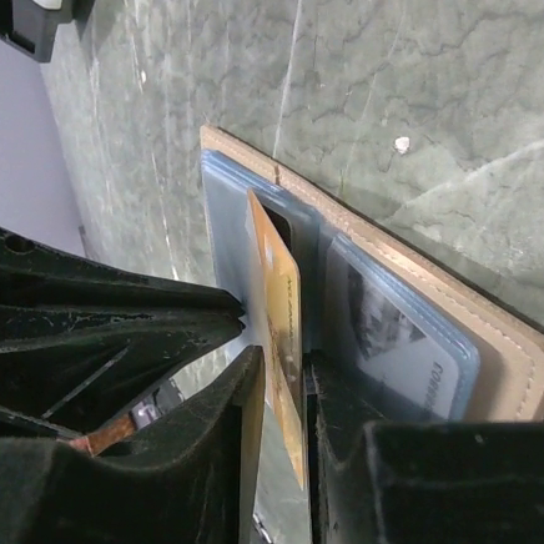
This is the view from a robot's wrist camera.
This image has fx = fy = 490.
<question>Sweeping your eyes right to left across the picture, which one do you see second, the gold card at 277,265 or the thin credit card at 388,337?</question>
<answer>The gold card</answer>
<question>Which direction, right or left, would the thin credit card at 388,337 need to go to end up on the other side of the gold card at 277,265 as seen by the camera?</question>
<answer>Left</answer>
